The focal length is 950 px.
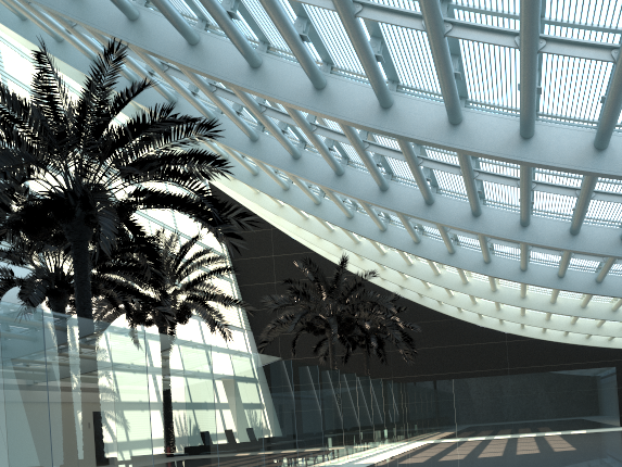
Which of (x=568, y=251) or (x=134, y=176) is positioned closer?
(x=134, y=176)

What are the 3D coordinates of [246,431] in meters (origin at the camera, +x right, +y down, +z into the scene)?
(-1.21, 3.66, 17.39)

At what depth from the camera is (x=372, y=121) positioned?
13.1 m

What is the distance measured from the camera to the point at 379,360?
1709 inches

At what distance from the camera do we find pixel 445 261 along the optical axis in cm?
2473

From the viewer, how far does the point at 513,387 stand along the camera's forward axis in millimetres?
40606

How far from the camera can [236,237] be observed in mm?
13678

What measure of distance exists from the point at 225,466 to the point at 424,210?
6.50 meters

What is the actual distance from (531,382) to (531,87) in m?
31.7

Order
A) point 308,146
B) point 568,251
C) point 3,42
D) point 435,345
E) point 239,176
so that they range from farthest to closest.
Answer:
point 435,345 > point 3,42 > point 239,176 > point 308,146 > point 568,251

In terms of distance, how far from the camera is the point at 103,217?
12.9 m

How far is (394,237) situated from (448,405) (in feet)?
59.1

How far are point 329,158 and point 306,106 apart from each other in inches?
191

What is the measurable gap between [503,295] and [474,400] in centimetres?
1193

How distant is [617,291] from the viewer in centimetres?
2363

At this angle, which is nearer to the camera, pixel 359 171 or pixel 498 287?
pixel 359 171

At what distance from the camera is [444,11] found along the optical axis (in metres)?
9.98

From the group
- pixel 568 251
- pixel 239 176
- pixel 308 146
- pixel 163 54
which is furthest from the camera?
pixel 239 176

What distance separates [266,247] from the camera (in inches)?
1793

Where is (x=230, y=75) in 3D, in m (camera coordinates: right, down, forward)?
(-1.08, -2.11, 13.61)

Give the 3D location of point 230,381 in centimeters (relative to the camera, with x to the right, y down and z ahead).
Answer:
(-144, 263, 1680)

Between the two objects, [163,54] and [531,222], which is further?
[531,222]

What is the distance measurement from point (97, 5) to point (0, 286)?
9.08m
